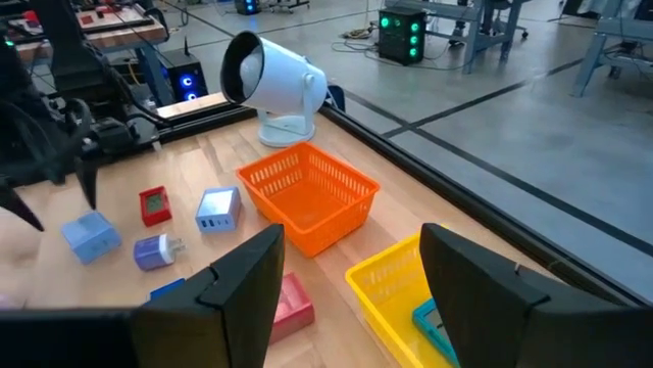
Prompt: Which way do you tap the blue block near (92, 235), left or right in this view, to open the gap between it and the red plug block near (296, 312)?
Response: Left

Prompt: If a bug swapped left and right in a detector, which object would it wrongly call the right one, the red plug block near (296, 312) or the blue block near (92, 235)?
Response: The blue block

